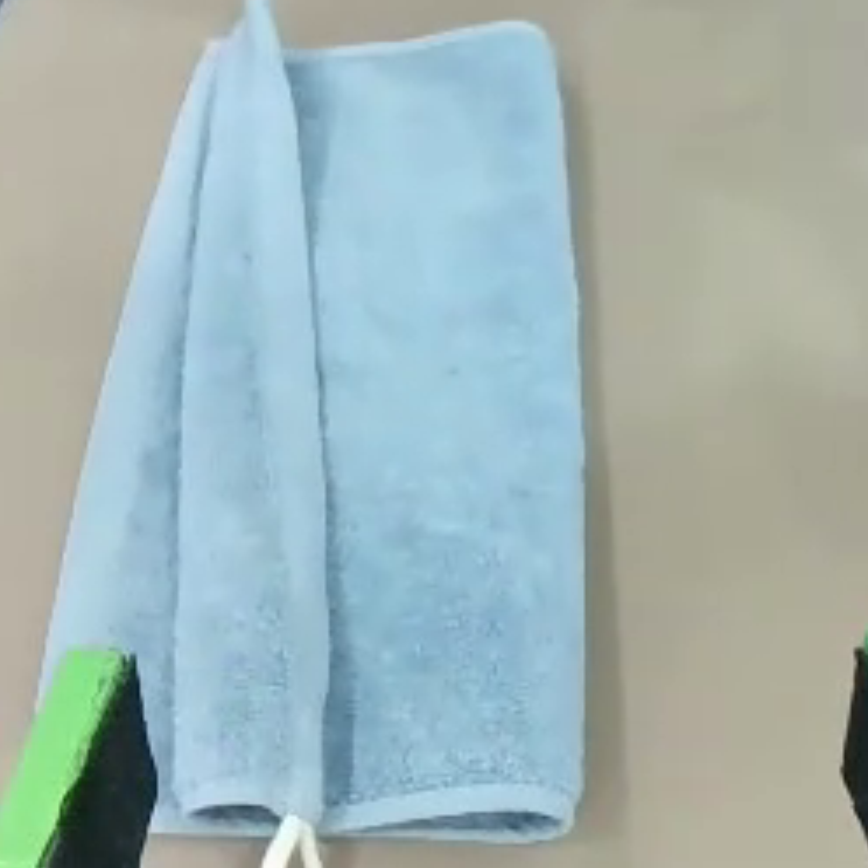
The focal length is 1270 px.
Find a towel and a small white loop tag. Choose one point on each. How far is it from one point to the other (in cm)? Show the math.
Towel: pixel (327, 544), depth ~ 39.3 cm
Small white loop tag: pixel (295, 841), depth ~ 33.4 cm
Gap across the image ~ 7.7 cm
Depth gap = 39.3 - 33.4 = 5.9 cm
Straight-line distance = sqrt(gap across the image**2 + depth gap**2) = sqrt(7.7**2 + 5.9**2) = 9.7 cm
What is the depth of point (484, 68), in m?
0.535
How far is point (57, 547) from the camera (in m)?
0.395
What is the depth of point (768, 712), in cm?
36.7
